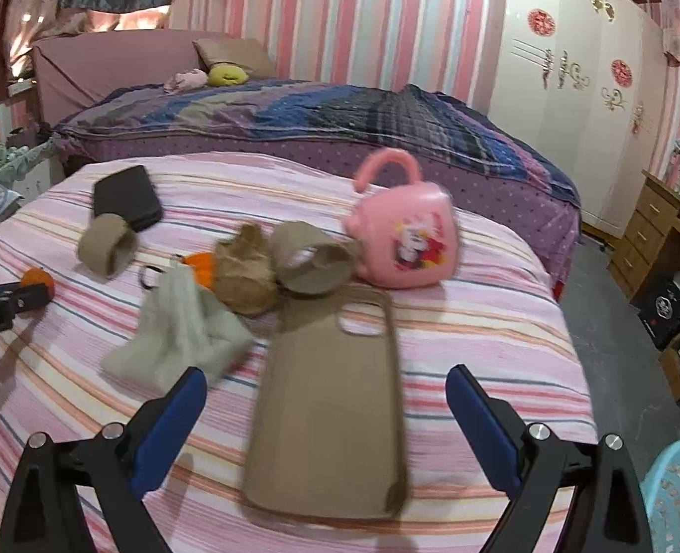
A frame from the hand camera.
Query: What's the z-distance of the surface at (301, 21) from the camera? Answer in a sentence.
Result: It's about 1.99 meters away.
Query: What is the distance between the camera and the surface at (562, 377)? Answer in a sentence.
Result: It's about 0.17 meters away.
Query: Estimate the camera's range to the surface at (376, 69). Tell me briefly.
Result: Roughly 2.17 meters.
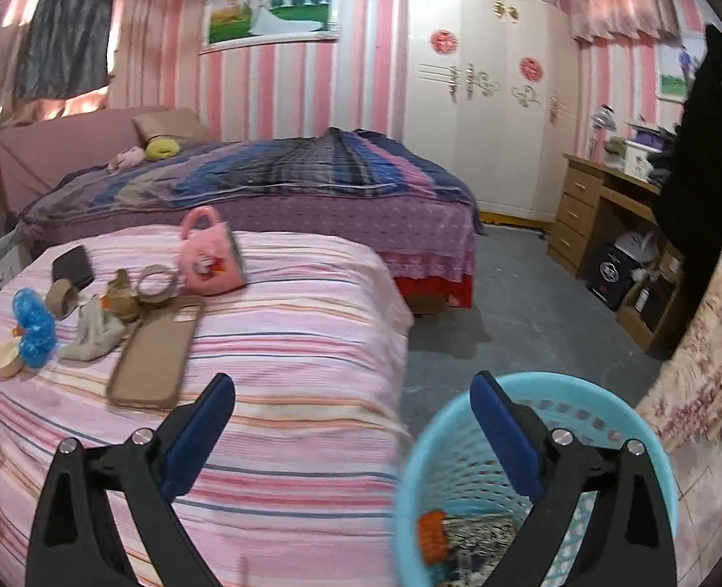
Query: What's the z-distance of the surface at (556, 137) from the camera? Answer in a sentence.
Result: It's about 1.91 meters away.
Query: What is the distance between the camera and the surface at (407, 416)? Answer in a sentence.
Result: It's about 0.77 meters away.
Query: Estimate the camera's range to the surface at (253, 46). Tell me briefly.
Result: Roughly 1.96 meters.
